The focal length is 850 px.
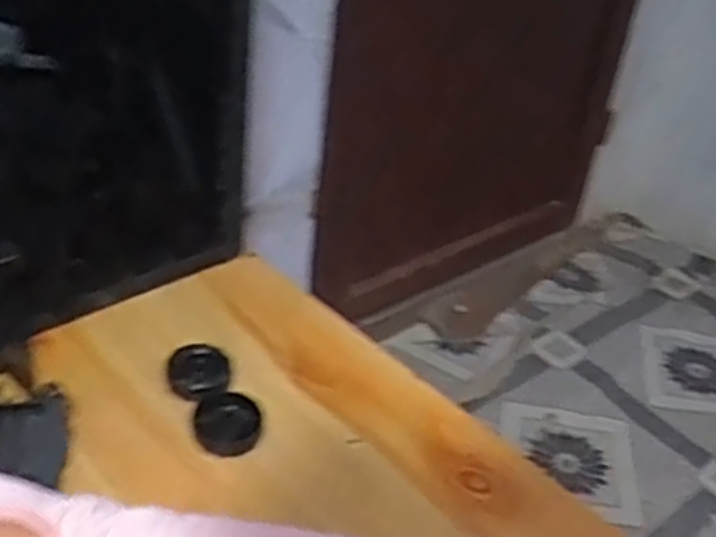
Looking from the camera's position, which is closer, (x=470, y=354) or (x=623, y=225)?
(x=470, y=354)

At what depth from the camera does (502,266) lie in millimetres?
1718

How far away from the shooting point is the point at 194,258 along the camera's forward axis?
2.307ft

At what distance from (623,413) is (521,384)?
0.584ft

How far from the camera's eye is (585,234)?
6.535 feet

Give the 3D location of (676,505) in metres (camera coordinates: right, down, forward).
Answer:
(0.494, 0.368, 1.302)

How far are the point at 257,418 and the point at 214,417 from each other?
1.09 inches

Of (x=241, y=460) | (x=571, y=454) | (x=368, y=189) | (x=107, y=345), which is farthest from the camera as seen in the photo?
(x=368, y=189)

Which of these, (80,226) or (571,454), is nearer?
(80,226)

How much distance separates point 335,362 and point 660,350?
1.15 meters

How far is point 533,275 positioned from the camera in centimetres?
181.5

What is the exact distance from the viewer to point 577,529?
52.9 centimetres

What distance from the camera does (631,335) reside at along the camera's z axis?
63.28 inches

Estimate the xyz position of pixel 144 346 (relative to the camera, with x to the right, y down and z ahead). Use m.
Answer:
(-0.151, 0.056, 0.614)

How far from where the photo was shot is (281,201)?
1256 mm

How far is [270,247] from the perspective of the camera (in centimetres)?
129.7

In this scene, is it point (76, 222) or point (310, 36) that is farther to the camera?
point (310, 36)

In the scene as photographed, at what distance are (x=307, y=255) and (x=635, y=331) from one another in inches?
27.80

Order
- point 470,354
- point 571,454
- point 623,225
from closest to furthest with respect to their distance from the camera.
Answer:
point 571,454 < point 470,354 < point 623,225

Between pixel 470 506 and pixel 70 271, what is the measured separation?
32.9 centimetres

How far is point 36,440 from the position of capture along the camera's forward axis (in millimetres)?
522

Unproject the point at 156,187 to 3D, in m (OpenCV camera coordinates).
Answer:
(-0.161, -0.065, 0.691)

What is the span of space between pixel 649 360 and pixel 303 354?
1119 millimetres
